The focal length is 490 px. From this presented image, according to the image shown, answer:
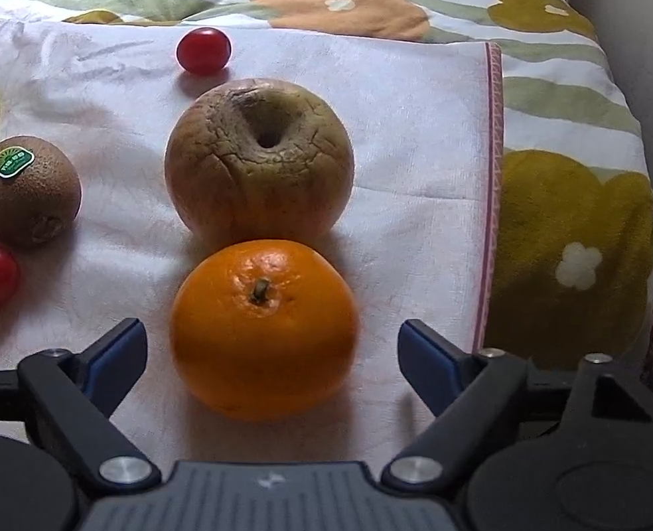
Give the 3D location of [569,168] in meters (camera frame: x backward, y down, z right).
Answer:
(-0.485, -0.097, 0.267)

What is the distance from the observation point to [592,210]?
0.46 meters

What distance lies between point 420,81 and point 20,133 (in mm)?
239

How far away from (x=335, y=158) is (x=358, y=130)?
0.09m

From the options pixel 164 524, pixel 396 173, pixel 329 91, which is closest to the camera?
pixel 164 524

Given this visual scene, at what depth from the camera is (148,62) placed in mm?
282

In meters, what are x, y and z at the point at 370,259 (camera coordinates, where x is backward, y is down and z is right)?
(-0.203, -0.002, 0.018)

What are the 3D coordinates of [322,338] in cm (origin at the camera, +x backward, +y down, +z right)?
(-12.5, 1.9, -0.1)

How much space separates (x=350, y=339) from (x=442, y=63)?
9.03 inches

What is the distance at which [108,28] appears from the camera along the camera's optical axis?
1.017 feet

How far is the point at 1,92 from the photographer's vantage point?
254mm

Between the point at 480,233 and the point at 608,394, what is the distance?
13.4cm

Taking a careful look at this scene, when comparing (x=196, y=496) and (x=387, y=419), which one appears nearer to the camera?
(x=196, y=496)

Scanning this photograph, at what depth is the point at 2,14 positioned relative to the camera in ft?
2.23

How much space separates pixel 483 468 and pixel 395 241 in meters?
0.15

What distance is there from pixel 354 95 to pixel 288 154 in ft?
0.41

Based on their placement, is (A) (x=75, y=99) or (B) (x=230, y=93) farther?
(A) (x=75, y=99)

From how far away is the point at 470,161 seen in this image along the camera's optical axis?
0.24m

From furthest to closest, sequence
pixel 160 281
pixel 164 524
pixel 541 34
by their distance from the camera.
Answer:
1. pixel 541 34
2. pixel 160 281
3. pixel 164 524

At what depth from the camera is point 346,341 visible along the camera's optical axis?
131 millimetres

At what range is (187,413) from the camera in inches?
6.39

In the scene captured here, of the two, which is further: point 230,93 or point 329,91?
point 329,91

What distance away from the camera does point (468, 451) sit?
2.62 inches
